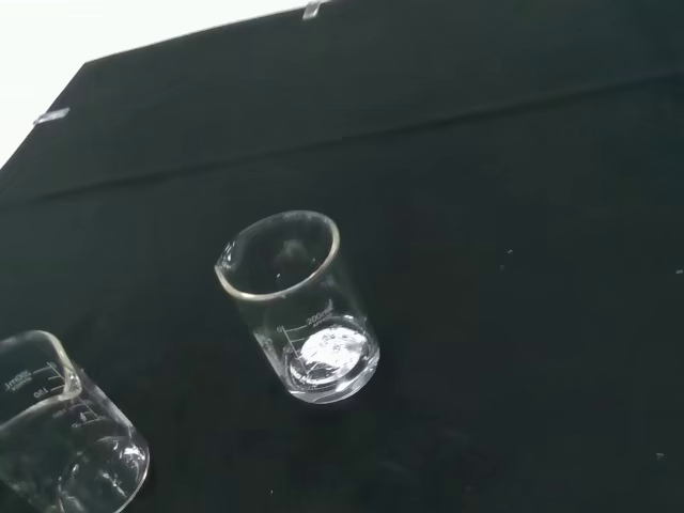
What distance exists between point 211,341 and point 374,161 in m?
0.209

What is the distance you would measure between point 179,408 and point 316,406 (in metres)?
0.093

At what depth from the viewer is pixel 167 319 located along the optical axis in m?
0.480

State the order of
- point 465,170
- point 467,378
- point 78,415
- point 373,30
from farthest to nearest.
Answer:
point 373,30 → point 465,170 → point 467,378 → point 78,415

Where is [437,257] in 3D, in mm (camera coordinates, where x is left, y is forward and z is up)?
(-64, 448, 0)

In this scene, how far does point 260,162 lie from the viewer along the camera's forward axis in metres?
0.603

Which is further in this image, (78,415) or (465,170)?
(465,170)

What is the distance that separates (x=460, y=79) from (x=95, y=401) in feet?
1.419

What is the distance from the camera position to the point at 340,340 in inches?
14.41

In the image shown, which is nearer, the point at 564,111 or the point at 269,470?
the point at 269,470

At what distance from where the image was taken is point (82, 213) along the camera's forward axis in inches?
24.61

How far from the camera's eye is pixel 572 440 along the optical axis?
32.7cm

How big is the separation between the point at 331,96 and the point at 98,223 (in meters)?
0.256

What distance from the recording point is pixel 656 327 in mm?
361

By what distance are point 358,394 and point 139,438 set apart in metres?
0.132

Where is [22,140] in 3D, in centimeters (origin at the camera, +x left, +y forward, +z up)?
(38.6, 79.1, 14.0)

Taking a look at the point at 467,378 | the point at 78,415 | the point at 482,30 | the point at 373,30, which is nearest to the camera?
the point at 78,415

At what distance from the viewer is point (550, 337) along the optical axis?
1.230 ft

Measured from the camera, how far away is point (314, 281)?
0.330 metres

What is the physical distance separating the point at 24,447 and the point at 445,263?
26.9cm

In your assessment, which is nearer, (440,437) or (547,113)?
(440,437)

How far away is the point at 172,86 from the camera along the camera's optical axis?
788 mm

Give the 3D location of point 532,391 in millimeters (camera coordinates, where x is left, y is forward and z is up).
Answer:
(-101, 352, -72)
